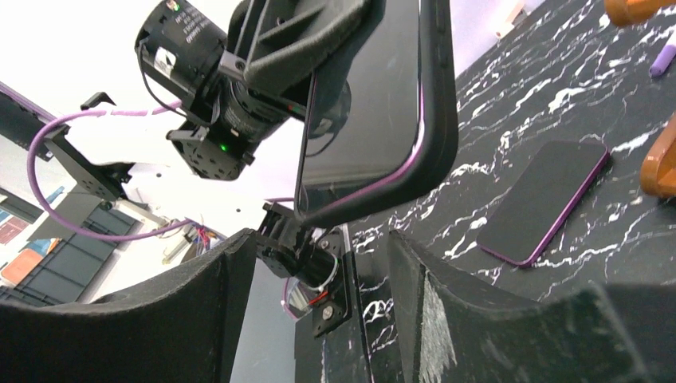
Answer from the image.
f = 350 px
Lining my fingers up with the phone seen at 363,112 takes a sideways move of 1.6 centimetres to the right.
Ignoring sideways offset, the phone seen at 363,112 is ahead of the fingertips along the tool axis by 0.9 centimetres.
